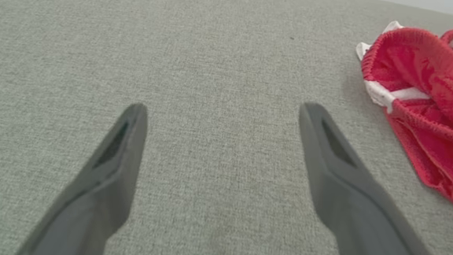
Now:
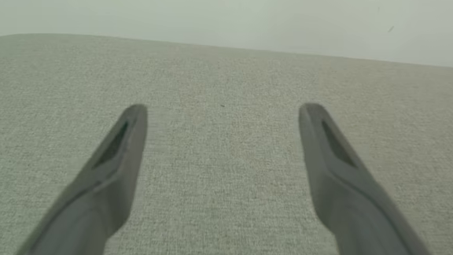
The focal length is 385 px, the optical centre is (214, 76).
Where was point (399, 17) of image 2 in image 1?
out of view
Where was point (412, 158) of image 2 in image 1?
out of view
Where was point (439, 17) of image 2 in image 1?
out of view
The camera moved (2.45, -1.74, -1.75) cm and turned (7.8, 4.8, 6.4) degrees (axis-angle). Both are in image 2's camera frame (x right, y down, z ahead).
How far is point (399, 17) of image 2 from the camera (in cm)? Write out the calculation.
Same point in image 1: out of view, so can't triangulate
Depth by eye ≈ 61.9 cm
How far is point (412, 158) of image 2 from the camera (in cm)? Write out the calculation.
Same point in image 1: out of view, so can't triangulate
Depth by eye ≈ 28.1 cm
